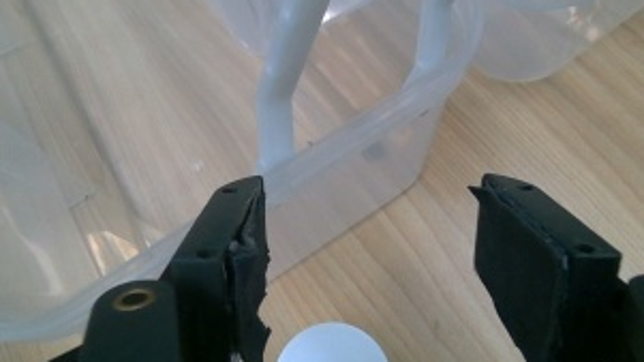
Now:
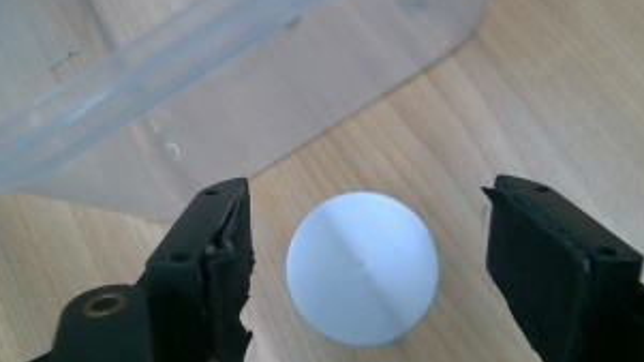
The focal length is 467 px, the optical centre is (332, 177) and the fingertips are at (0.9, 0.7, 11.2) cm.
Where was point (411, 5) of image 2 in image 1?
[372, 155]
